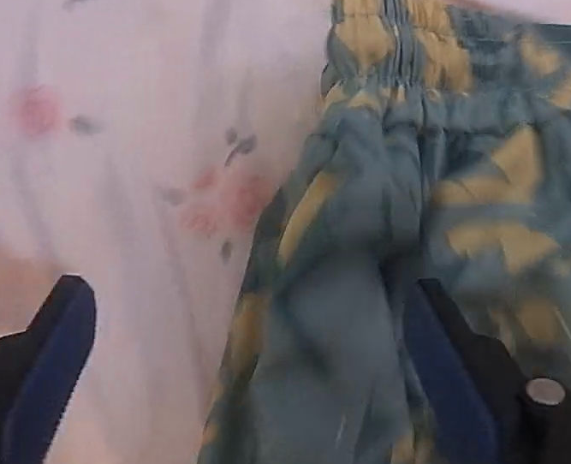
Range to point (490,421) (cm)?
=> about 7.6 cm
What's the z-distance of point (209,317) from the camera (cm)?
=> about 16.5 cm
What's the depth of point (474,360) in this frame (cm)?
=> about 8.9 cm
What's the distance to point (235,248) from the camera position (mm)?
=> about 169 mm
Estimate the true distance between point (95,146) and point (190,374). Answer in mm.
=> about 79 mm
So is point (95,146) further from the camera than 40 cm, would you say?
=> nope
